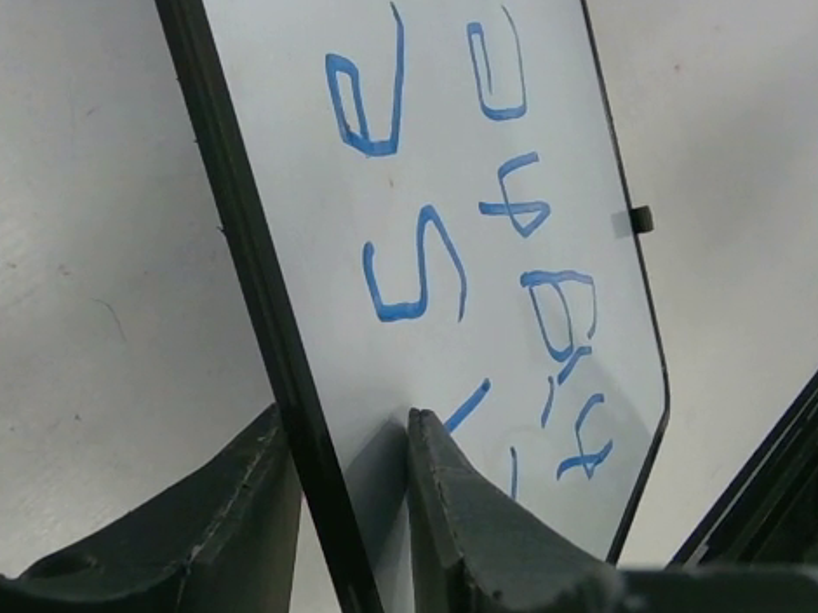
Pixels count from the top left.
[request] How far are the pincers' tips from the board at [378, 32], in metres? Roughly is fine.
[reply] 0.09
